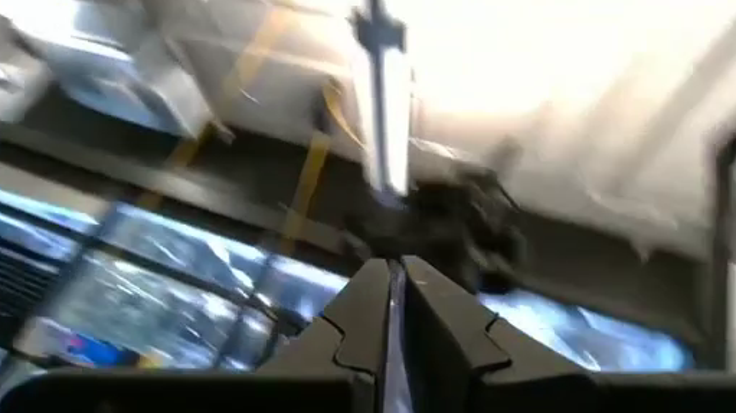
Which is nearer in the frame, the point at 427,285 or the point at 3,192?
the point at 427,285

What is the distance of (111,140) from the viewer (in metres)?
2.192

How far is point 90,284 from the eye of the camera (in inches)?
79.79

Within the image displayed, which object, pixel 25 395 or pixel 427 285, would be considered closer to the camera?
pixel 25 395

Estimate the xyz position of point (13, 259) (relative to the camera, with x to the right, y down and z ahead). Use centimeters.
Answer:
(-156.9, 23.7, 198.9)

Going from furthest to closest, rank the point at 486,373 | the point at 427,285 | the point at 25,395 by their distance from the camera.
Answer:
the point at 427,285 → the point at 486,373 → the point at 25,395

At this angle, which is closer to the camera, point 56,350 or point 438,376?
point 438,376

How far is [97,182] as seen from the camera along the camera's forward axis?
2174 millimetres

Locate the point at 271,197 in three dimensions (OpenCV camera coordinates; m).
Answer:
(-0.456, -0.040, 2.181)

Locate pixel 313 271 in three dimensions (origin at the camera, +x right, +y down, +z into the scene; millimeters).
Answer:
(-253, 297, 2136)

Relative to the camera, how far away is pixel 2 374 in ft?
6.486

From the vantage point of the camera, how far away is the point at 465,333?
0.070 meters

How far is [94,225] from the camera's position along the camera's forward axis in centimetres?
210.4

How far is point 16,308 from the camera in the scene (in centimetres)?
192.9

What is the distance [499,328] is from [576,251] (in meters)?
2.163

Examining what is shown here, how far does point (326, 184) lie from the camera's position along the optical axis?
2.237m

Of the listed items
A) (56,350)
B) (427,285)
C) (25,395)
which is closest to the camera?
(25,395)

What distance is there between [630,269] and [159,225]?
2.119 metres

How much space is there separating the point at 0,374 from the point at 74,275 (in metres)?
0.530

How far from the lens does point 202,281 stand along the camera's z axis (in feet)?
6.867

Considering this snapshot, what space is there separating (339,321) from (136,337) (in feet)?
7.358

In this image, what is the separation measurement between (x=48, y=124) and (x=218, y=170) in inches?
33.89

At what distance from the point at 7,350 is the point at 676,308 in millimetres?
2826
